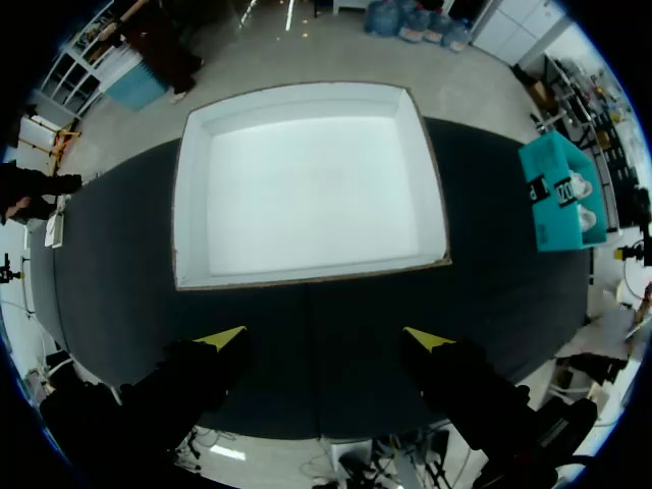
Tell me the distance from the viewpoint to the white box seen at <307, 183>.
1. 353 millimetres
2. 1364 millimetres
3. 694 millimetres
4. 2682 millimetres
1
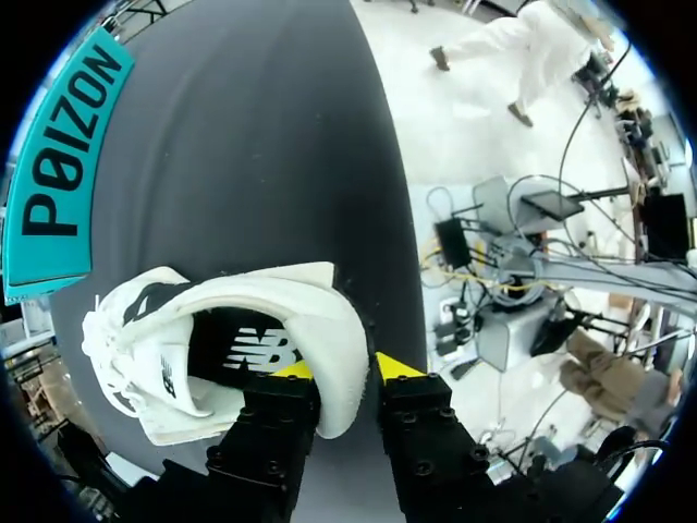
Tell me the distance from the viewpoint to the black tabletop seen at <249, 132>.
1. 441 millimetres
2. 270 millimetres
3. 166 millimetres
3
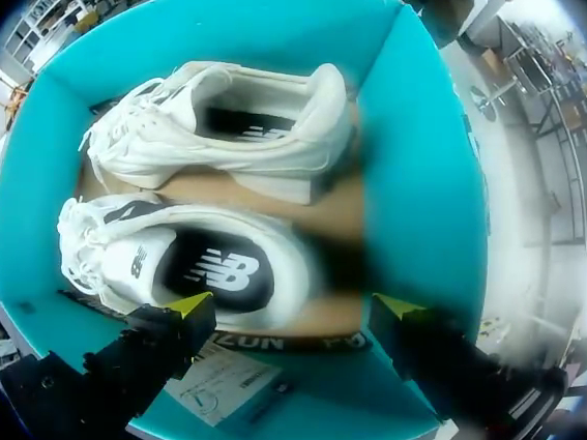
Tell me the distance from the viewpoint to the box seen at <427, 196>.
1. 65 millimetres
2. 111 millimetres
2
